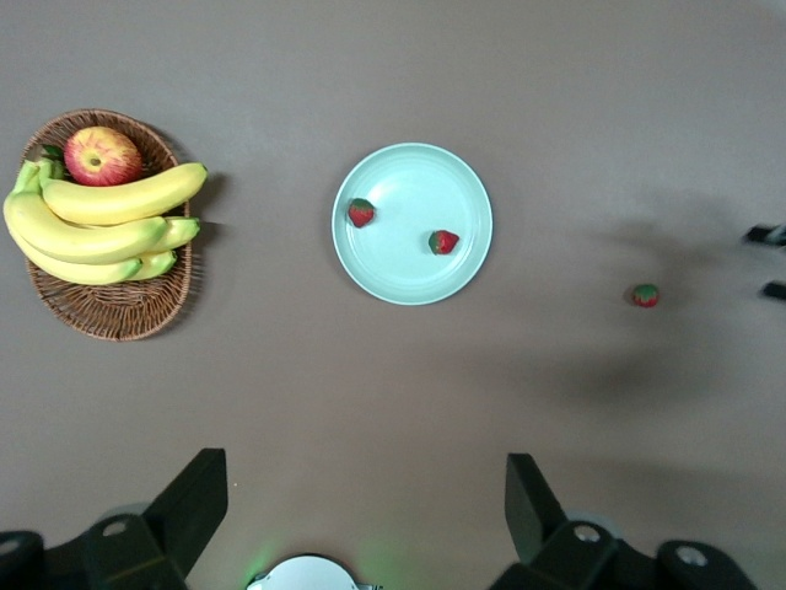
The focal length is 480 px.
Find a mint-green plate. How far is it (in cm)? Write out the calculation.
Pixel: (421, 189)
Endpoints: (412, 143), (412, 304)
Apparent span = 304 − 143 = 161 px
Actual span ≈ 20.1 cm
Distance from the camera = focal length × actual span ÷ apparent span = 480 × 20.1 ÷ 161 = 59.9 cm
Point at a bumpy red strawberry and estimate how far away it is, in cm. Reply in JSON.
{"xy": [361, 209], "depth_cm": 58.7}
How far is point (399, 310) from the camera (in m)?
0.64
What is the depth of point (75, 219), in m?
0.52
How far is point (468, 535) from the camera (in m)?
0.70
